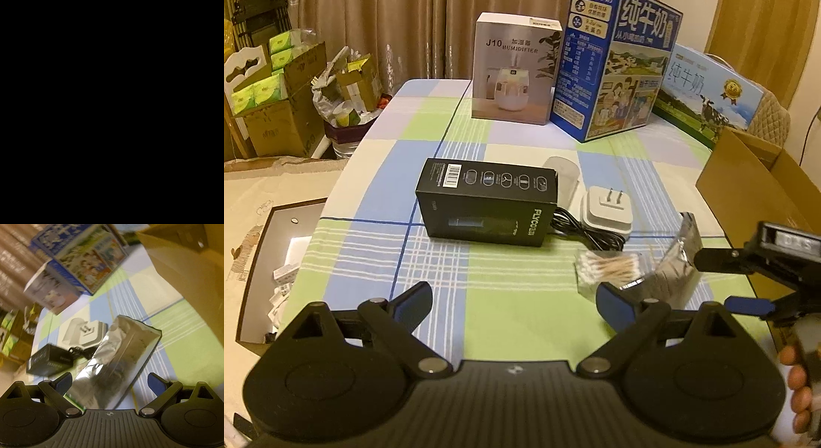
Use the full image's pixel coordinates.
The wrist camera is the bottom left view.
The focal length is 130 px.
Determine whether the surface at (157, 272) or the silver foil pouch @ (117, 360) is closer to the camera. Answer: the silver foil pouch @ (117, 360)
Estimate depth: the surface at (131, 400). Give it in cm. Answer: about 19.3 cm
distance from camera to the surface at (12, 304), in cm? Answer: about 139.6 cm
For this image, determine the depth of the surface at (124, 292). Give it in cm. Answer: about 33.9 cm
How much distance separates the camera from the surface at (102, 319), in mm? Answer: about 334 mm
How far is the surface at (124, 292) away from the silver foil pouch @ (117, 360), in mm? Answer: about 217 mm
